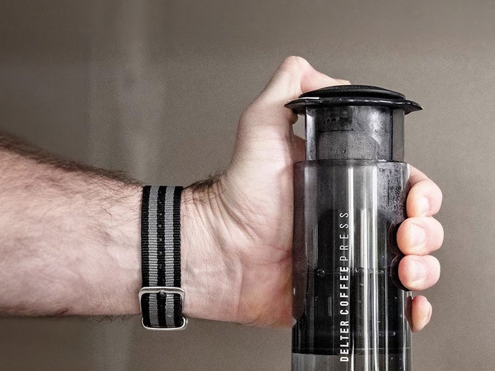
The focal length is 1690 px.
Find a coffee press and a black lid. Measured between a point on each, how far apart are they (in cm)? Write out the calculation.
Coffee press: pixel (351, 289), depth ~ 88.6 cm
Black lid: pixel (353, 99), depth ~ 87.5 cm
Difference in the image plane ~ 9.8 cm
Depth difference = 88.6 - 87.5 = 1.1 cm
Distance = sqrt(difference in the image plane**2 + depth difference**2) = sqrt(9.8**2 + 1.1**2) = 9.9 cm
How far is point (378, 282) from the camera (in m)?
0.892
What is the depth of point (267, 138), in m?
1.022
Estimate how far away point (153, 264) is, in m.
1.050
